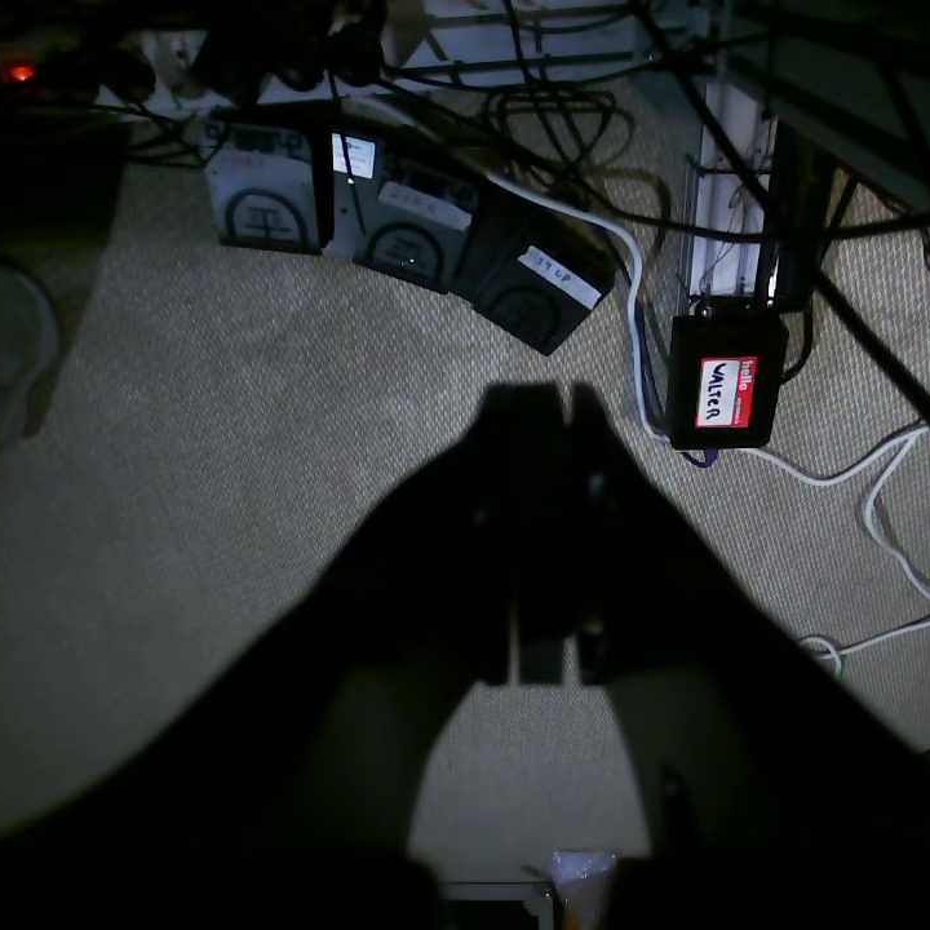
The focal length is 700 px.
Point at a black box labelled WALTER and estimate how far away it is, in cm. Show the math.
Position in the image: (726, 389)
Opposite edges: (669, 381), (779, 381)
Apparent size = 779 - 669 = 110 px
Physical size ≈ 10.3 cm
Depth = focal length · physical size / apparent size = 700 · 10.3 / 110 = 65.5 cm
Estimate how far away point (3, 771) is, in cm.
115.3
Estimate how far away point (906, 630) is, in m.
0.979
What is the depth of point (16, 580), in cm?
91.6
